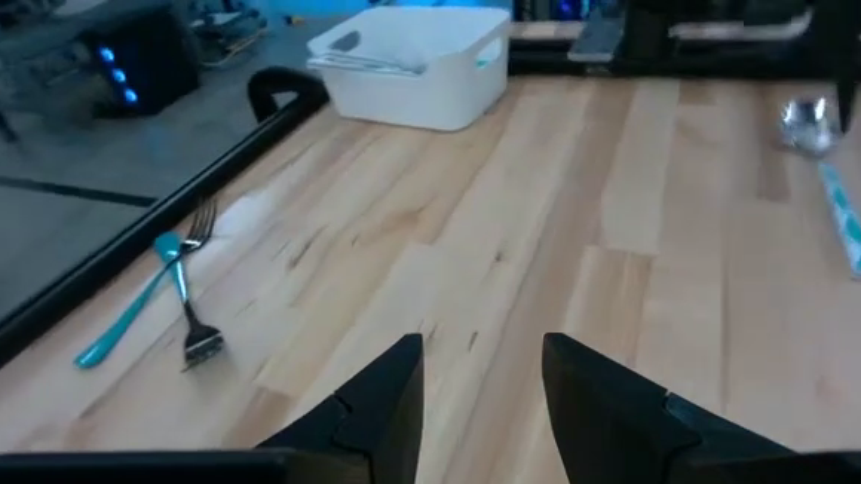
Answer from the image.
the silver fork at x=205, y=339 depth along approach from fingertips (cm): 19.1
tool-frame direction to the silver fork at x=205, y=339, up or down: down
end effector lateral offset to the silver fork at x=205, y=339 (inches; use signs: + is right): -6.6
